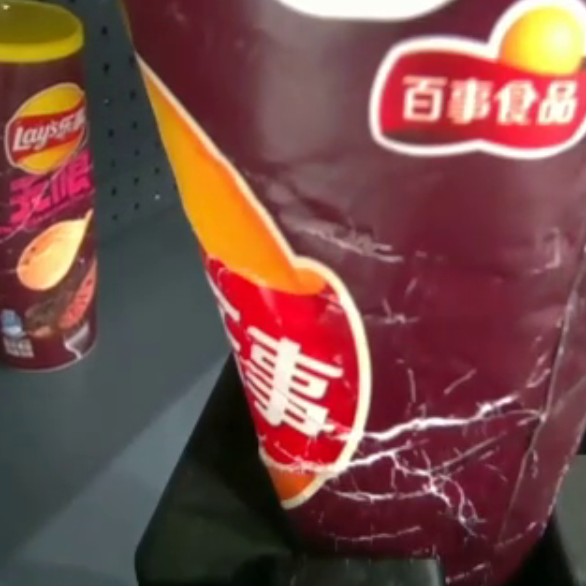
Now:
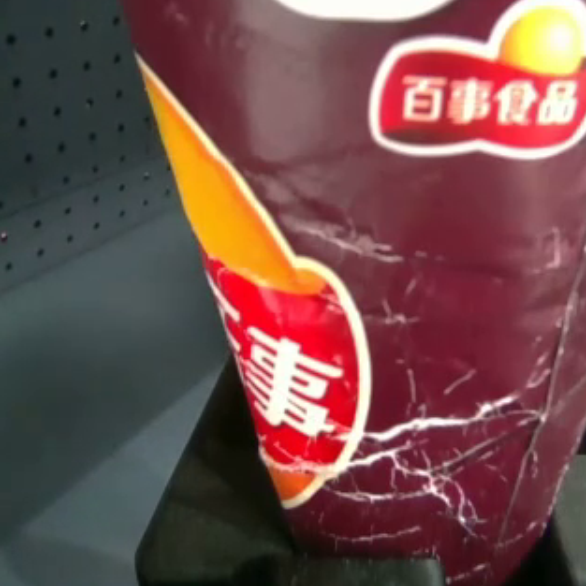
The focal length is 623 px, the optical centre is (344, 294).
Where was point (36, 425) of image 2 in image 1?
[17, 453]
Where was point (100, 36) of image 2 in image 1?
hidden
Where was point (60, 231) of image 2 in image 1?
hidden
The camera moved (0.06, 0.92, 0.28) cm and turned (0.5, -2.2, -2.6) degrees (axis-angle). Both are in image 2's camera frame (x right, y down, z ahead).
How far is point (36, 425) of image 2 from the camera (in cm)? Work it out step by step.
Match in image 1: (17, 453)
Lens distortion: small
With the camera's turn undone = (17, 453) rotated by (-0.5, 2.2, 2.6) degrees = (39, 441)
Shift in y = 441 - 425 = 16 px
Pixels from centre = 441 - 294 = 147 px
Depth = (focal length · move down - pixels from centre · move ahead) / shift = (623 · 0.92 - 147 · 0.28) / 16 = (573.16 - 41.16) / 16 = 532 / 16 = 33.2 cm
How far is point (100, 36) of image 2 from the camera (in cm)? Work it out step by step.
Match in image 1: hidden, so can't triangulate
Depth ≈ 39.7 cm
